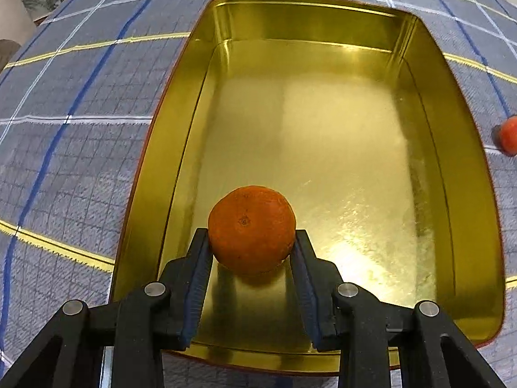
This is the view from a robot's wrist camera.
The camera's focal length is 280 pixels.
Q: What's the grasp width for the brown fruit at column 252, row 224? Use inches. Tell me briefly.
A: For the brown fruit at column 252, row 224, the width is 1.4 inches.
